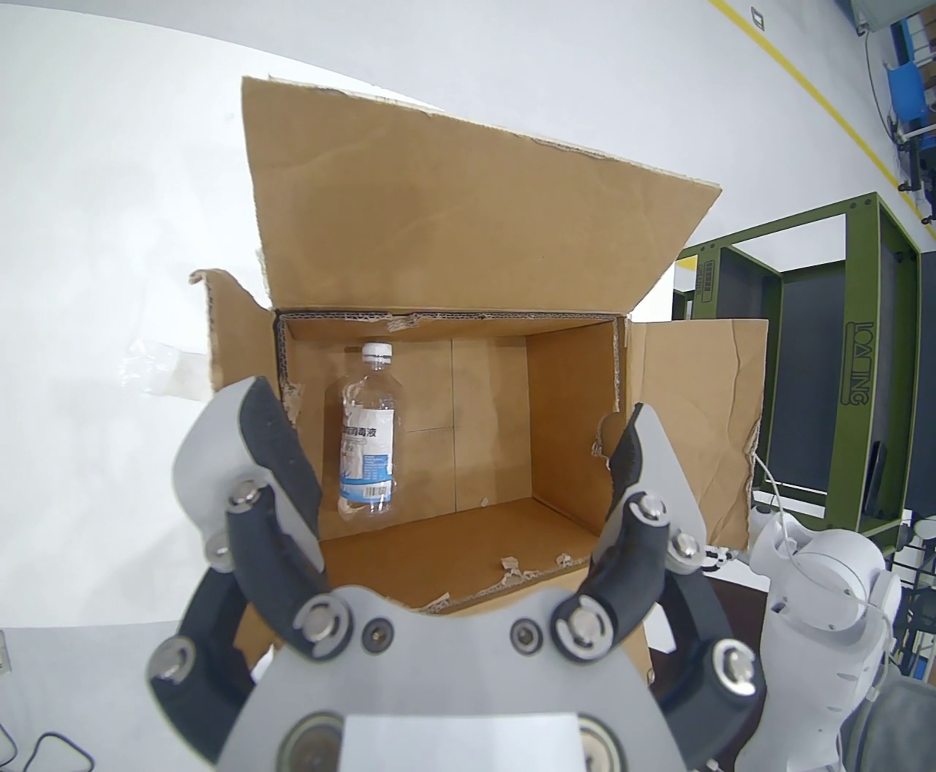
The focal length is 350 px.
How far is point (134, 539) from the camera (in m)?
0.319
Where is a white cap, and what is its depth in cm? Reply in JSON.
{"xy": [371, 349], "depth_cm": 34.6}
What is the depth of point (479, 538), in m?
0.376
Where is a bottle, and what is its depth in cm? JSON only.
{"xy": [371, 400], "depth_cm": 34.5}
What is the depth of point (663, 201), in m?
0.226
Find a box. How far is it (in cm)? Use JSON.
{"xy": [502, 258], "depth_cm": 23.3}
